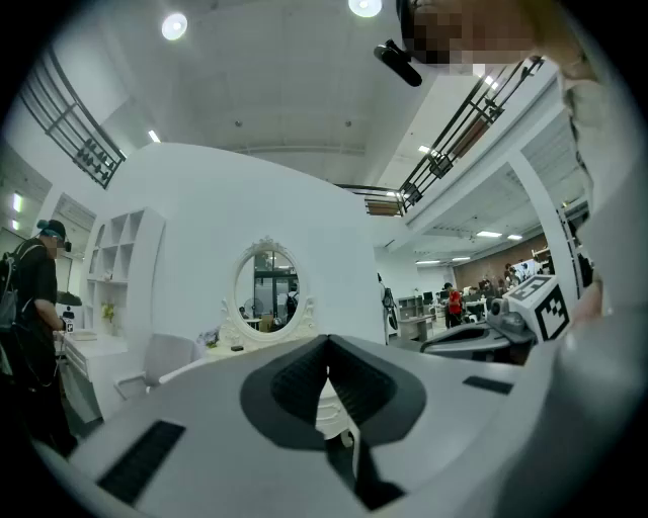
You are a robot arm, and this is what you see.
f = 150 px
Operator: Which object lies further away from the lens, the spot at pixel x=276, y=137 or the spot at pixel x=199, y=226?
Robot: spot at pixel x=276, y=137
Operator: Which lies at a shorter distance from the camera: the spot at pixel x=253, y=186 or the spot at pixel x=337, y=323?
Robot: spot at pixel x=337, y=323
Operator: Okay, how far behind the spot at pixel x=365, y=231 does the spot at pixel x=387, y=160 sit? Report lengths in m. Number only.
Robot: 2.68
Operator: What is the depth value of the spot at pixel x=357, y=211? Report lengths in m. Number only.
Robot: 1.28
